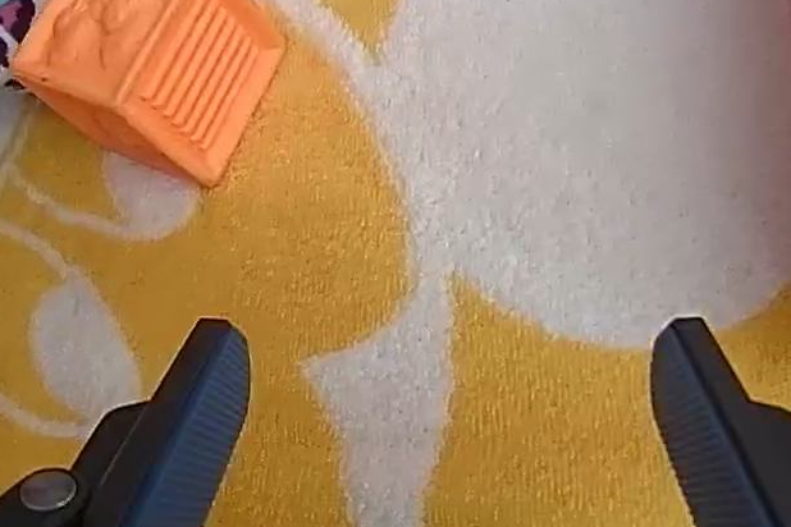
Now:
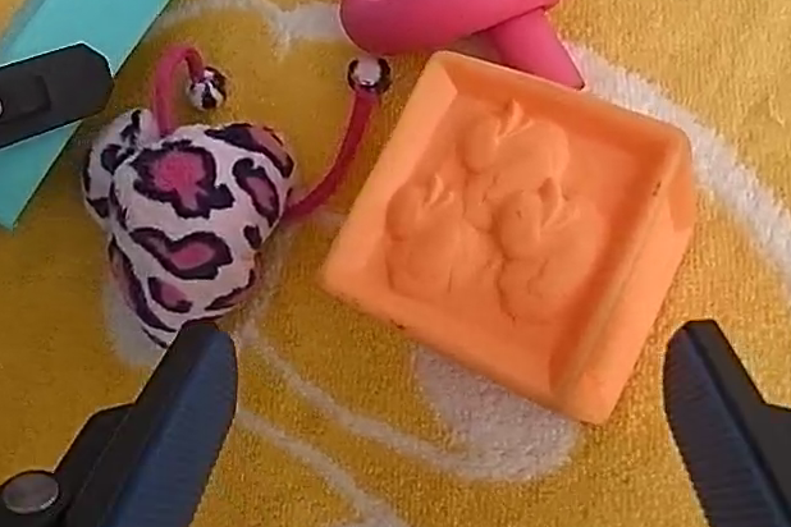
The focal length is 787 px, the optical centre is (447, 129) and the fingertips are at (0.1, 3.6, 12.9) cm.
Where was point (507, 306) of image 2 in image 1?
[102, 60]
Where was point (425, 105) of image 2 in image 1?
out of view
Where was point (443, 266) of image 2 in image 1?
[74, 45]
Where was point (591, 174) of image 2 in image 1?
out of view
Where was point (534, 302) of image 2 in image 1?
[115, 55]
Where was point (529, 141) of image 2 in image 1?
out of view
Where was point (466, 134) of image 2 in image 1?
out of view
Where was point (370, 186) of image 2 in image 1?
[47, 12]
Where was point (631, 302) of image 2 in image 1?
[167, 45]
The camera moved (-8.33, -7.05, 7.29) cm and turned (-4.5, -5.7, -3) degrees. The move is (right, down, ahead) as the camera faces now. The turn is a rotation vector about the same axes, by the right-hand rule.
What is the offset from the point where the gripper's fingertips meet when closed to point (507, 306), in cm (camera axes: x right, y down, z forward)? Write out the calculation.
In image 1: (102, 60)
Lens distortion: noticeable, but triangulation still works here
Corrected for the turn = (102, 60) rotated by (4.5, 5.7, 3) degrees = (194, -15)
Shift in y = -15 − 306 = -321 px
Pixels from centre = -15 − 129 = -144 px
Depth = (focal length × move down − pixels from centre × move ahead) / shift = (787 × (-7.05) − (-144) × 7.29) / (-321) = (-5548.35 − (-1049.76)) / (-321) = -4498.59 / (-321) = 14.0 cm
Right of the camera = (x − centre x) × depth / focal length = (507 − 447) × 14.0 / 787 = 1.1 cm
Down from the camera = (y − centre y) × depth / focal length = (306 − 129) × 14.0 / 787 = 3.1 cm
From the fingertips = (right, down, depth) − fingertips = (1.1, 3.1, 14.0) − (0.1, 3.6, 12.9) = (1.0, -0.5, 1.1) cm
Between the fingers? maybe
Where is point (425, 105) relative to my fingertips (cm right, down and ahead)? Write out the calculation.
In image 1: out of view, so can't triangulate
Depth ≈ 15.4 cm
Right of the camera = (x − centre x) × depth / focal length = (425 − 447) × 15.4 / 787 = -0.4 cm
Down from the camera = (y − centre y) × depth / focal length = (105 − 129) × 15.4 / 787 = -0.5 cm
From the fingertips = (right, down, depth) − fingertips = (-0.4, -0.5, 15.4) − (0.1, 3.6, 12.9) = (-0.5, -4.1, 2.5) cm
Between the fingers? no
